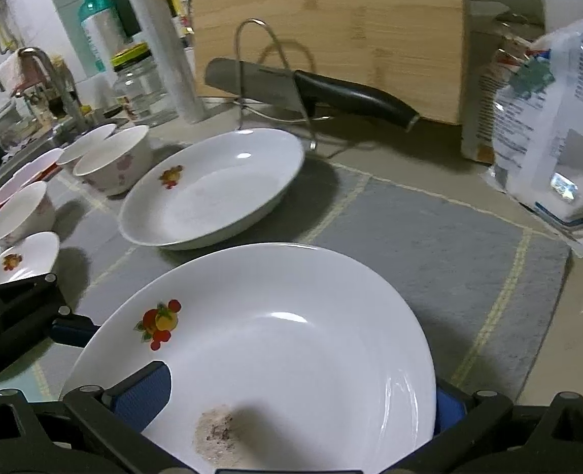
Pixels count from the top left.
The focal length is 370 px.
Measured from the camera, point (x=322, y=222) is 11.6 inches away.
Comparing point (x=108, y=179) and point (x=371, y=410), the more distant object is point (x=108, y=179).
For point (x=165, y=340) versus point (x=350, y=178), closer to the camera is point (x=165, y=340).
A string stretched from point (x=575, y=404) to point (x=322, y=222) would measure 9.3 inches.
